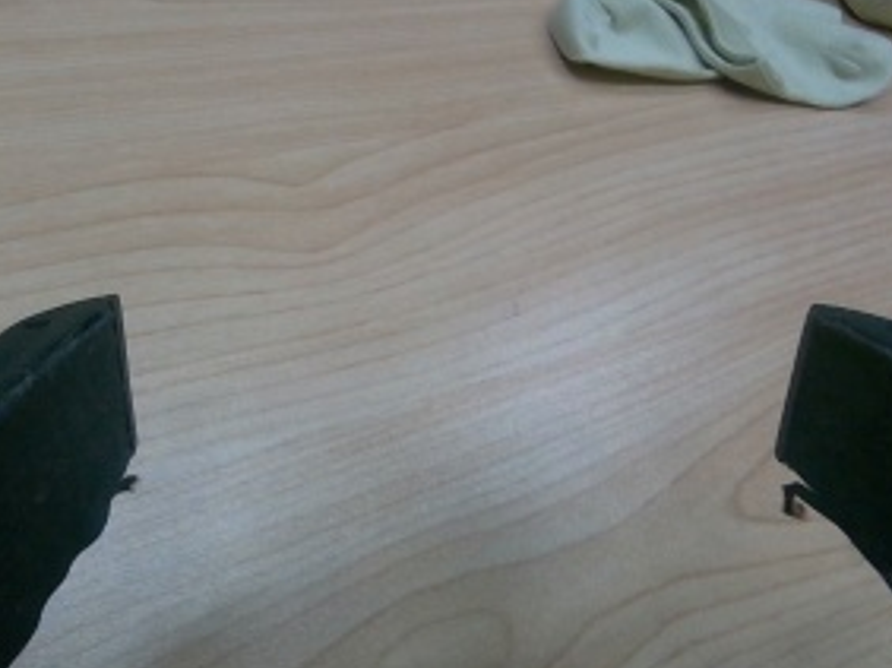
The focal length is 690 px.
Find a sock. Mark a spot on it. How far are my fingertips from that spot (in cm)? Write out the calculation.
Where the fingertips would meet: pixel (450, 350), depth ≈ 11.4 cm
Sock: pixel (776, 42), depth ≈ 25.5 cm
Forward = object depth - fingertip depth = 25.5 - 11.4 = 14.1 cm
Right of the fingertips ≈ 13.4 cm
Down from the fingertips ≈ -10.5 cm
Total distance = sqrt(forward^2 + right^2 + down^2) = sqrt(14.1^2 + 13.4^2 + (-10.5)^2) = 22.1 cm
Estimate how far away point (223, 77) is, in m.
0.216
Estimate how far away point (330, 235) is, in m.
0.174
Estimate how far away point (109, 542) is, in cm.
11.8
